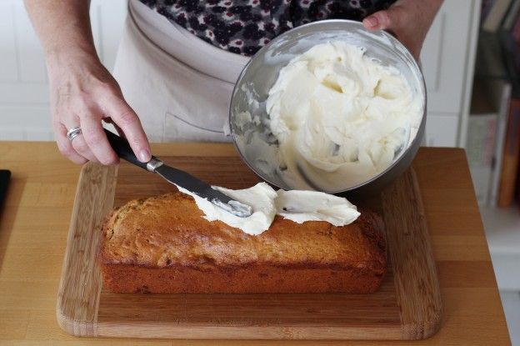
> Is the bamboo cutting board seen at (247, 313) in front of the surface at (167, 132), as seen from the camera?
yes
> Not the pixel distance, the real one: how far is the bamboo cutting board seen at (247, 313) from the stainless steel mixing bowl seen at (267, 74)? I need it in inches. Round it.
About 11 in apart.
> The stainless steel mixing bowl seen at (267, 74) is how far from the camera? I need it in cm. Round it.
134 cm, roughly.
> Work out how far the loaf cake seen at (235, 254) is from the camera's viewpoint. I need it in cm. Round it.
About 120 cm.
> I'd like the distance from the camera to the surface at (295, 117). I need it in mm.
It's about 1340 mm away.
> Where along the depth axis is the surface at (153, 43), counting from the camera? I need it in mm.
I'd estimate 1467 mm.
